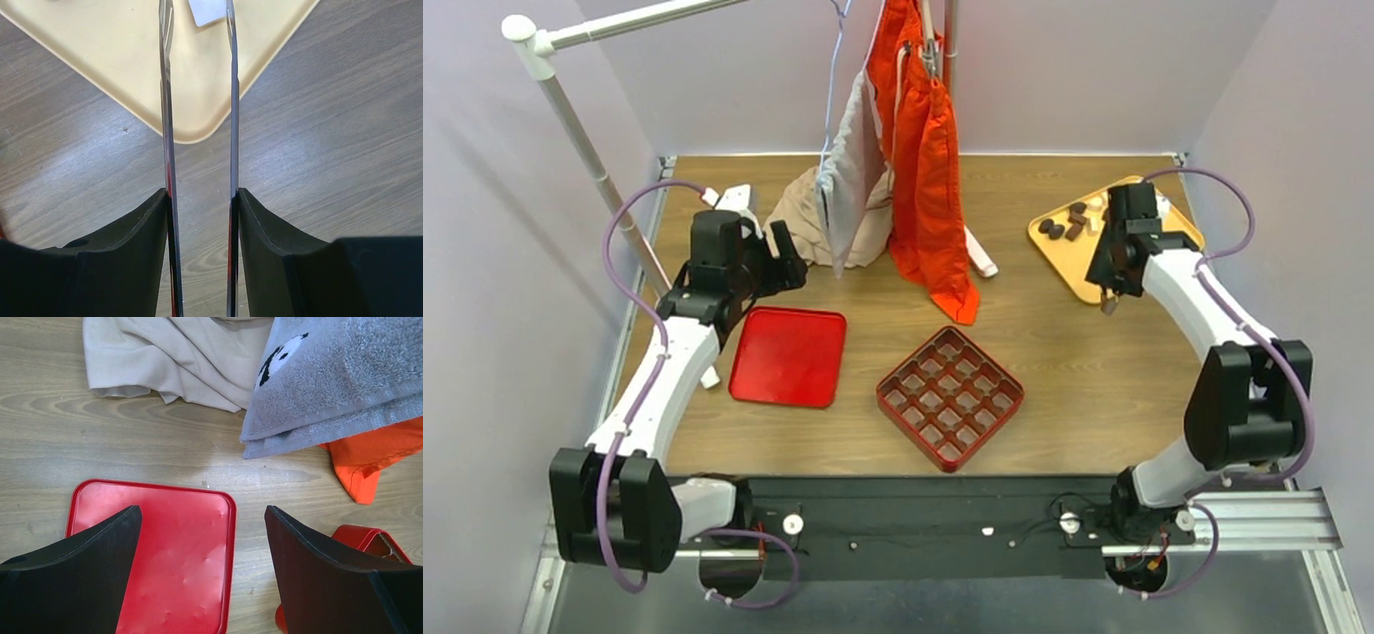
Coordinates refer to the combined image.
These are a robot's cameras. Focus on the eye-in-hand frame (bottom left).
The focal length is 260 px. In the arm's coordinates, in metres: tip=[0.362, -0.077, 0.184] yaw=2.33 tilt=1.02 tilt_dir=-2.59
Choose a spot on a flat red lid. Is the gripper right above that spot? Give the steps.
Flat red lid: at (178, 554)
Going straight down, the gripper lands at: (163, 509)
Gap right in the image ~ 0.018 m
Gap up in the image ~ -0.053 m
Image right, in the arm's axes = (cos(yaw), sin(yaw)) = (cos(2.33), sin(2.33)) = (-0.688, 0.725)
Image up, in the arm's axes = (-sin(yaw), cos(yaw)) = (-0.725, -0.688)
Move = gap right * image right + gap up * image up = 0.018 * (-0.688, 0.725) + (-0.053) * (-0.725, -0.688) = (0.026, 0.050) m
Target = tip + move = (0.362, -0.077) + (0.026, 0.050) = (0.388, -0.027) m
Distance to move = sqrt(0.026**2 + 0.050**2) = 0.056 m
Lined up (within 0.02 m)? 0.056 >= 0.02, so no
